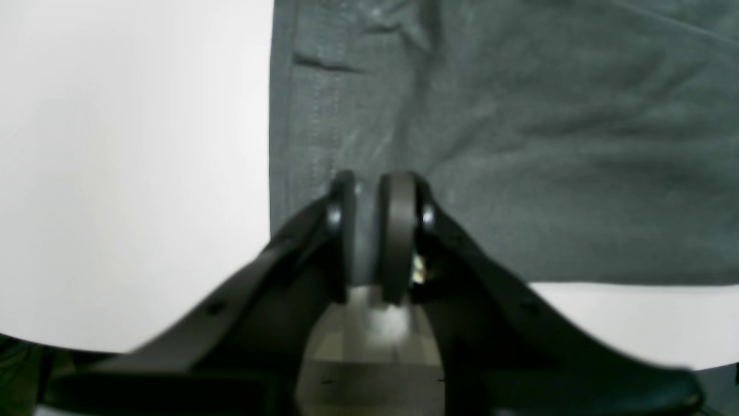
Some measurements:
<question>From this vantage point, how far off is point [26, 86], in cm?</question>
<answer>Around 13.6 centimeters.</answer>
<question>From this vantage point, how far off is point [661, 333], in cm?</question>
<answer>Around 17.7 centimeters.</answer>
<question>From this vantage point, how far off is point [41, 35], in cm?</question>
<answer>Around 13.2 centimeters.</answer>
